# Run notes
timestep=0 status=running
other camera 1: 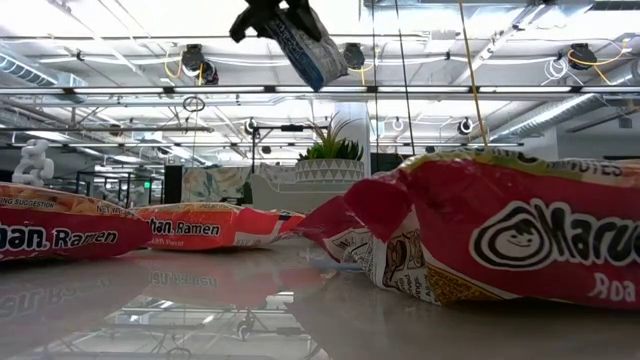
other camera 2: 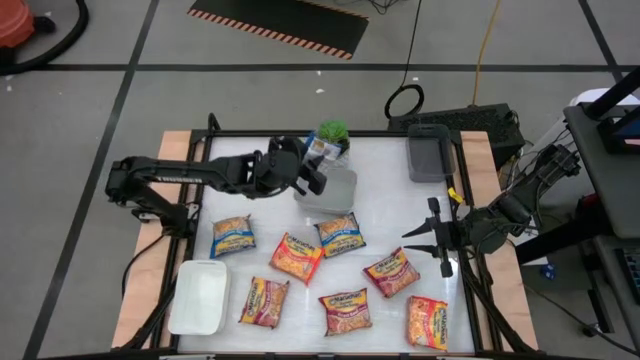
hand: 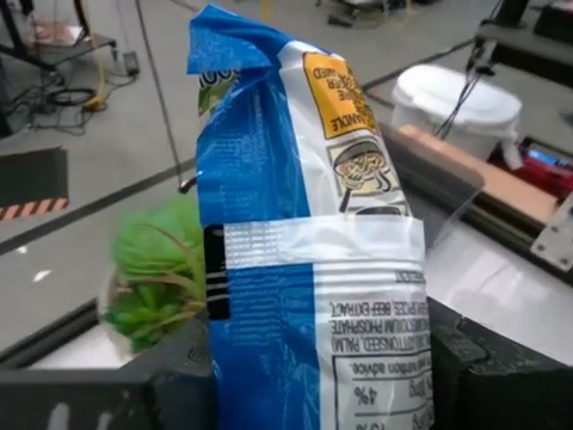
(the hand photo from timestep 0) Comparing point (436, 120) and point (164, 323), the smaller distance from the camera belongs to point (164, 323).
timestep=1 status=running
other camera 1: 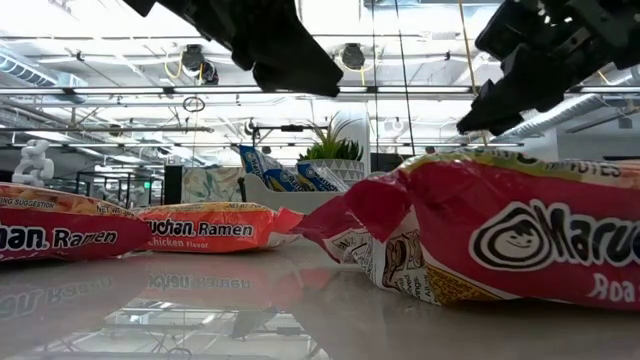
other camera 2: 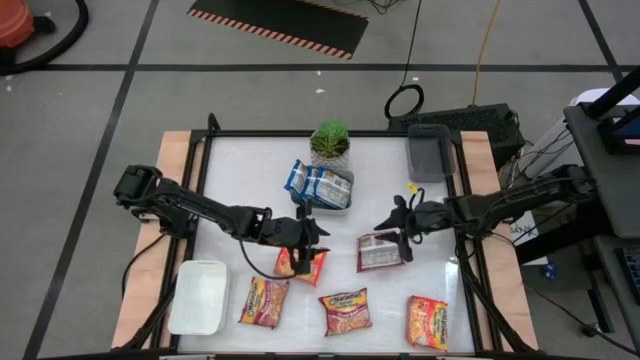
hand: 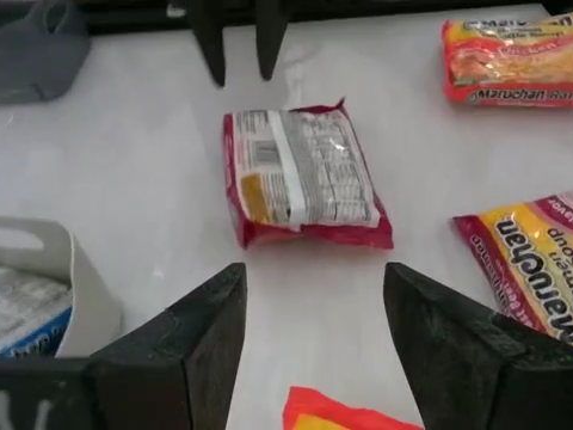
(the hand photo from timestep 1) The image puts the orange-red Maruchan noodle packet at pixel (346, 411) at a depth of 0.19 m.
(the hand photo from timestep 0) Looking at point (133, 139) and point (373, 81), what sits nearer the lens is point (133, 139).
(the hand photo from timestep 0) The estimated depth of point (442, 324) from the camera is 0.07 m.
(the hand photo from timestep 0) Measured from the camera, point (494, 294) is 0.48 m away.
